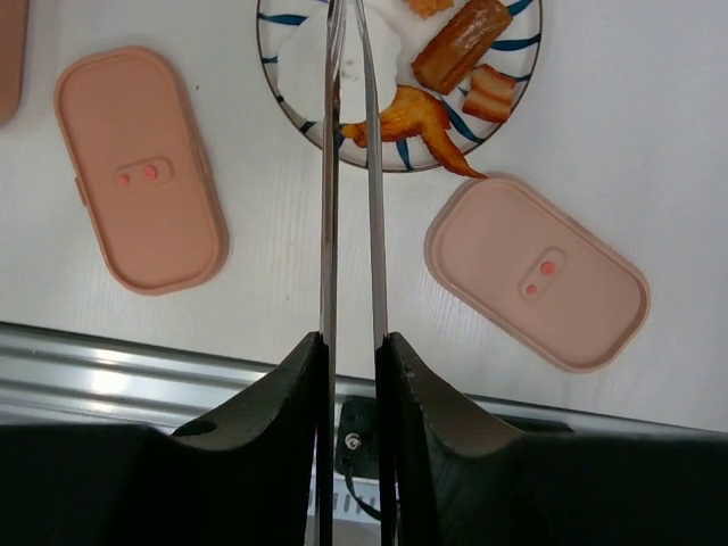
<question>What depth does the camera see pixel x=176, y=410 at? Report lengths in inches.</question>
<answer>15.2in</answer>
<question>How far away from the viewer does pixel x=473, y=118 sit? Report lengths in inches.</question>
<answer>13.0in</answer>
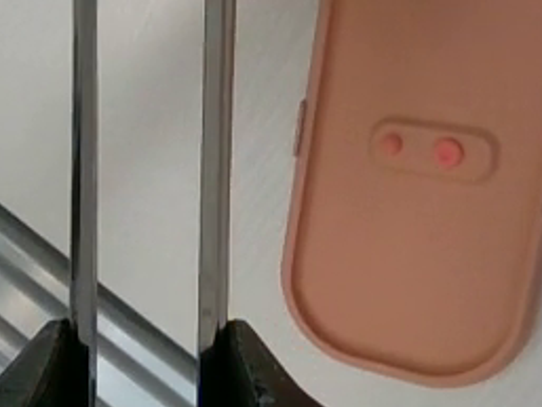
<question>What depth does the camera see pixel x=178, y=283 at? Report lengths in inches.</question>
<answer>15.0in</answer>
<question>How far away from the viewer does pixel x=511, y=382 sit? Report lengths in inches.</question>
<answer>13.2in</answer>
